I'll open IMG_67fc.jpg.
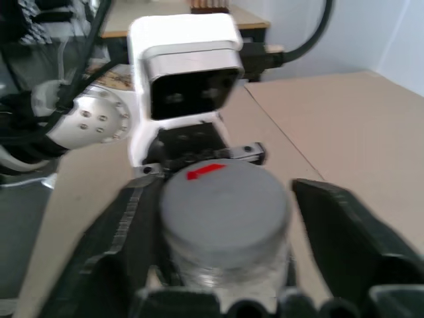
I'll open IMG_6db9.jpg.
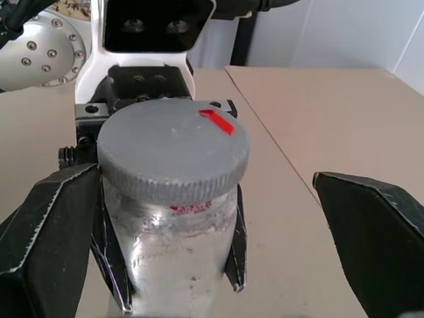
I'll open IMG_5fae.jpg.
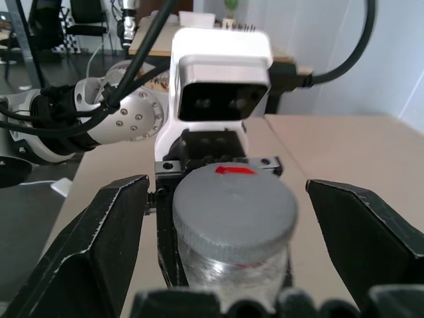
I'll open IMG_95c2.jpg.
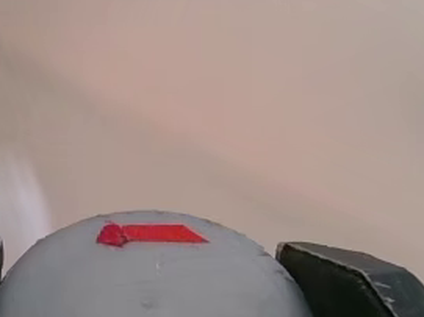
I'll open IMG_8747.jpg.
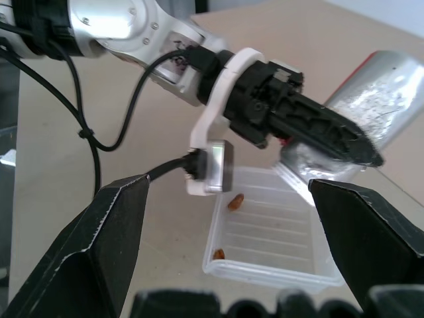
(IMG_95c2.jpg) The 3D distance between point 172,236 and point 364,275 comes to 32 mm.
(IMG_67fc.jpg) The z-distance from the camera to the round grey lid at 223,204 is 91 mm.
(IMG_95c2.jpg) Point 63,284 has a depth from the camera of 87 mm.
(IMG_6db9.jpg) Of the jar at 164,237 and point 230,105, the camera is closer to the jar at 164,237.
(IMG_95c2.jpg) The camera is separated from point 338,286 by 85 mm.
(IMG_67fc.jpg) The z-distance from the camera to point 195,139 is 146 mm.
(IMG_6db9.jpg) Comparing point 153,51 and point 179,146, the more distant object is point 153,51.
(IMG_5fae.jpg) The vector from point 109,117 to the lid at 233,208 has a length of 170 mm.
